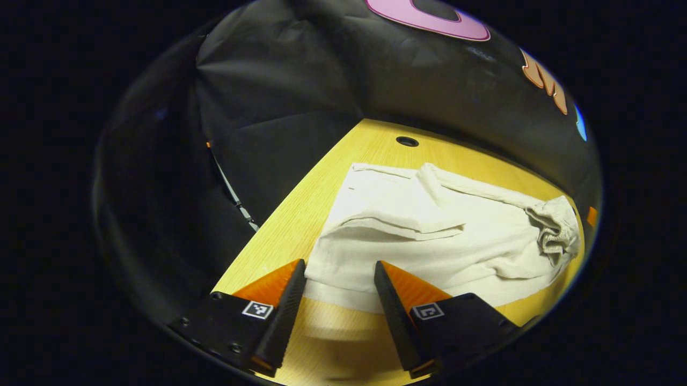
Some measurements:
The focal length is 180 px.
Q: The trousers at x=429, y=236 is how far from the table at x=300, y=214? Report lengths in mm.
A: about 134 mm
Q: Can you tell me which is farther away, the table at x=300, y=214 or point x=418, y=280?
A: the table at x=300, y=214
Q: Is point x=306, y=268 out past 220 mm from the camera?
A: nope
Q: Along the viewing direction, how far away is point x=261, y=283? Report lengths in mm.
A: about 88 mm
Q: In terms of distance from the camera, does point x=245, y=255 exceed point x=448, y=149?
A: nope
Q: I'm trying to tell which is farther from the camera, the trousers at x=429, y=236 or point x=378, y=83.
A: point x=378, y=83
Q: i need the depth for point x=280, y=253
Report lengths in mm.
A: about 143 mm
